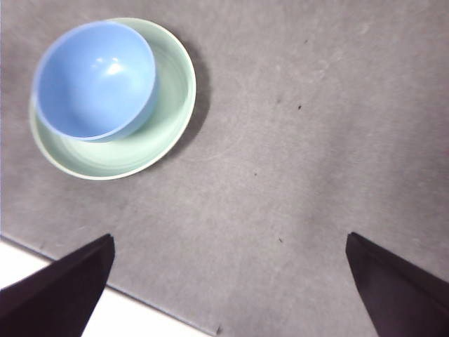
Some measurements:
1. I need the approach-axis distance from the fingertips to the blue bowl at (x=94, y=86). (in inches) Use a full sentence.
Ignoring sideways offset, the blue bowl at (x=94, y=86) is ahead of the fingertips along the gripper's pointing direction by 11.3 inches.
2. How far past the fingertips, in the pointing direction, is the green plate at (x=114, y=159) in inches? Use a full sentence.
Depth-wise, along the approach, the green plate at (x=114, y=159) lies in front of the fingers by 9.5 inches.
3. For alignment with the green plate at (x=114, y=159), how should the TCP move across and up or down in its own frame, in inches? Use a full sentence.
The sideways and vertical offset from the gripper's axis to the green plate at (x=114, y=159) is 5.3 inches left and 2.0 inches down.
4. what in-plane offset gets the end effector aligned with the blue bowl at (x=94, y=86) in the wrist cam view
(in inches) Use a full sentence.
Before approaching the blue bowl at (x=94, y=86), the arm must first move 6.4 inches left and 1.0 inches up.
